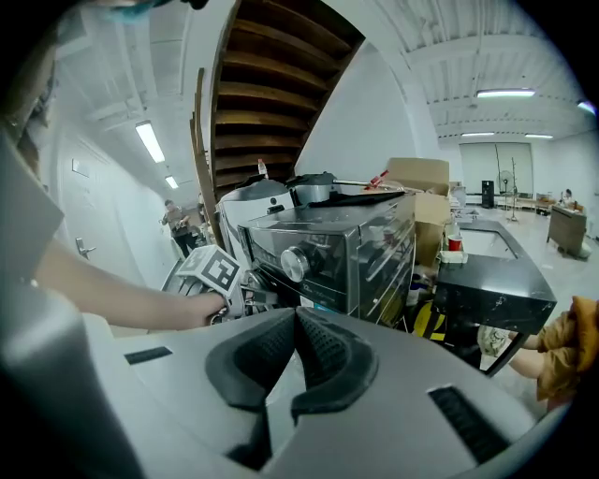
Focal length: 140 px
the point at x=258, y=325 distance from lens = 7.5 centimetres.
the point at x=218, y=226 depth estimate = 171.2 centimetres.
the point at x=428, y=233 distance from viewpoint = 66.4 centimetres.
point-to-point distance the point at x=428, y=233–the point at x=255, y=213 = 110.5 centimetres.
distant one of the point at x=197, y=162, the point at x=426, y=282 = The point at x=197, y=162.
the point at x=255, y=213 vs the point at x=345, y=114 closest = The point at x=255, y=213.
